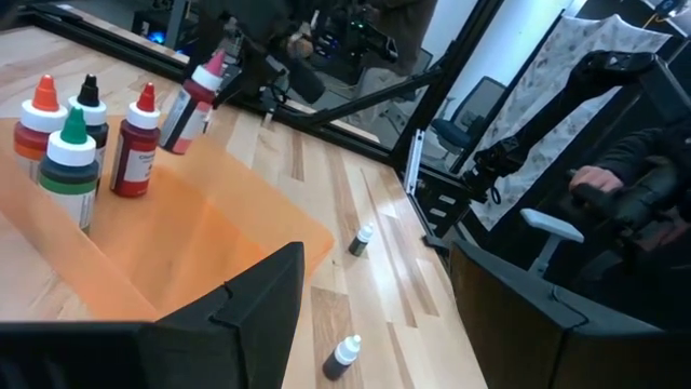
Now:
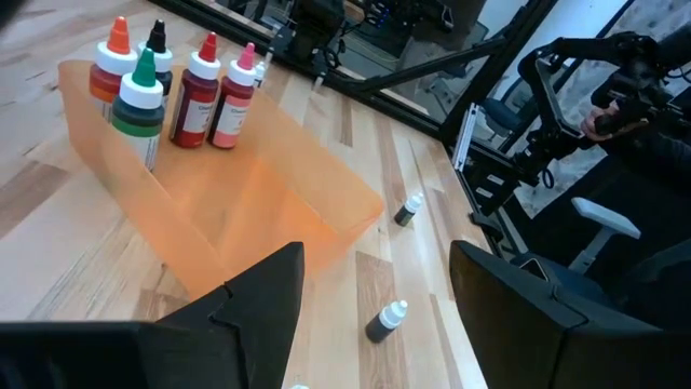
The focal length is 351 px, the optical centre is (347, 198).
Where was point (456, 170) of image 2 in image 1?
[408, 194]
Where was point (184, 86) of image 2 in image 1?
[122, 137]
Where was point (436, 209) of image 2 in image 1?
[390, 235]
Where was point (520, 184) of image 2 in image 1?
[471, 201]
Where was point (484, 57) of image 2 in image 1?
[426, 85]
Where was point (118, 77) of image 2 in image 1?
[45, 134]
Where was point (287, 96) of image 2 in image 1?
[236, 135]
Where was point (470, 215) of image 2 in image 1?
[423, 238]
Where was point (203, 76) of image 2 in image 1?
[142, 126]
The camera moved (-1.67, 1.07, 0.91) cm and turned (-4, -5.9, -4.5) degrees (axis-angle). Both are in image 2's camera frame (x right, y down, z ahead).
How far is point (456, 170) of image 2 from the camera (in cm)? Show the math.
Match in image 1: (408, 194)
Lens distortion: small
With the camera's turn undone = (408, 194) rotated by (4, 5.9, 4.5) degrees = (447, 175)
Disparity in x = 447 - 456 = -9 px, too small to triangulate
Depth by eye ≈ 73.1 cm
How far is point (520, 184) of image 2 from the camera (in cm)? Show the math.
Match in image 1: (471, 201)
Lens distortion: small
With the camera's turn undone = (471, 201) rotated by (4, 5.9, 4.5) degrees = (514, 188)
Disparity in x = 514 - 520 = -6 px, too small to triangulate
Depth by eye ≈ 90.0 cm
